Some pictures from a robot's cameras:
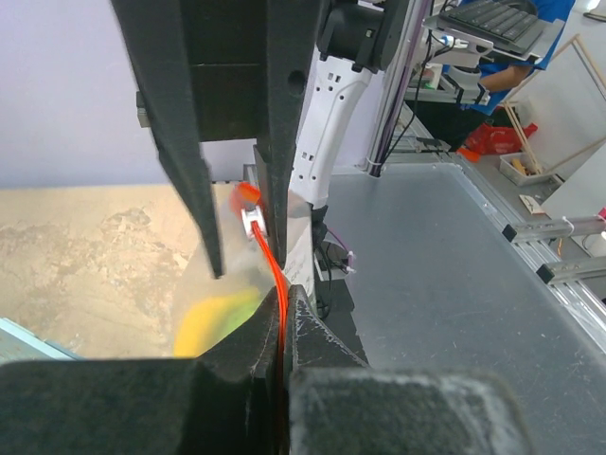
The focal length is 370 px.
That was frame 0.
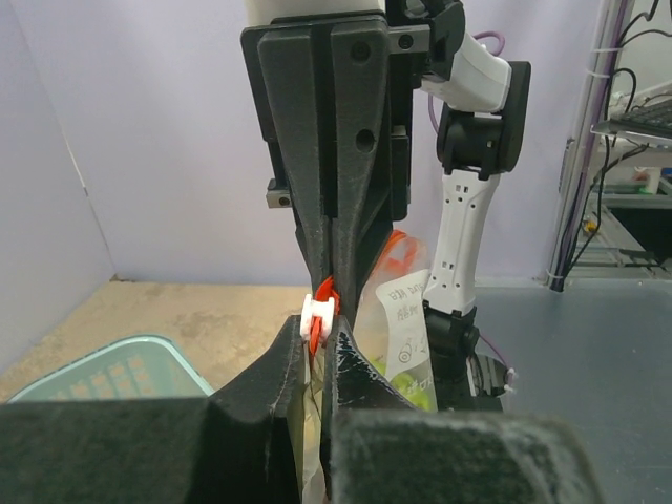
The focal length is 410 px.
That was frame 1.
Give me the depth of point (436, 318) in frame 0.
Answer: About 23.3 inches.
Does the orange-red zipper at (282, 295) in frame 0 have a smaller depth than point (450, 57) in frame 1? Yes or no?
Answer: Yes.
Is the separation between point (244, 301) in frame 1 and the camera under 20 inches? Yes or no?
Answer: No.
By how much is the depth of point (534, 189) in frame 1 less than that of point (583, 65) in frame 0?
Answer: 58.2 inches.
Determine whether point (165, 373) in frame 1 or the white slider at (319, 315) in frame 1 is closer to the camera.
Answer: The white slider at (319, 315) in frame 1.
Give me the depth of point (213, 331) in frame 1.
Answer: About 31.4 inches.
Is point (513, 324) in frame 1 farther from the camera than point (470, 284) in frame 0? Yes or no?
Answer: Yes.
